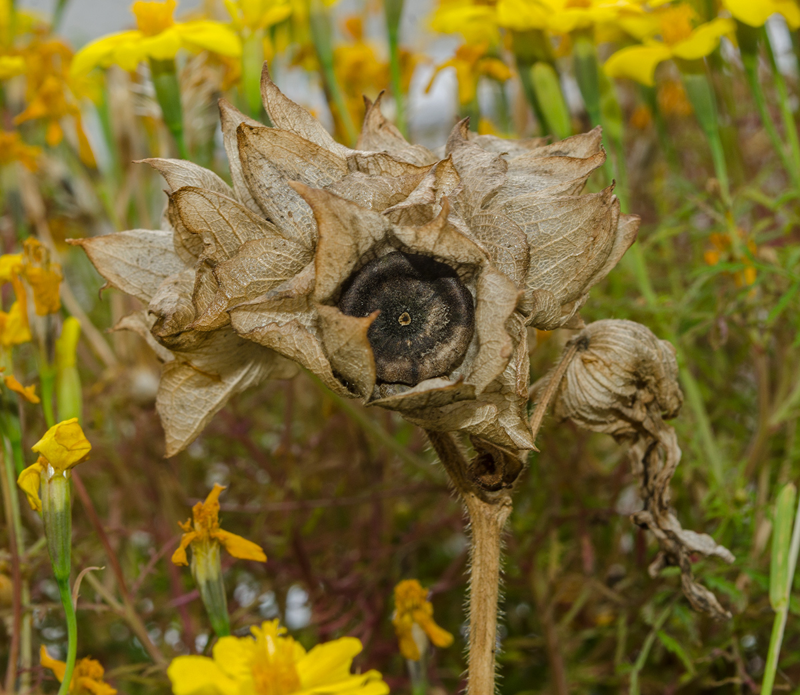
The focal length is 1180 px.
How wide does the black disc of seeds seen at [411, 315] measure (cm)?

1.4cm

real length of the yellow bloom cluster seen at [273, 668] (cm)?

2.1cm or so.

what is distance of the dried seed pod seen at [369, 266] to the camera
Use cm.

Its depth is about 12.5cm.

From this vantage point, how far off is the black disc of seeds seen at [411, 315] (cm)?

The depth is 12.5cm.

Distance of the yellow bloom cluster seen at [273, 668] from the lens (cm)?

About 11.7cm from the camera.

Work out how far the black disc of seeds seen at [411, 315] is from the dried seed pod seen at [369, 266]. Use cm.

About 0.7cm.

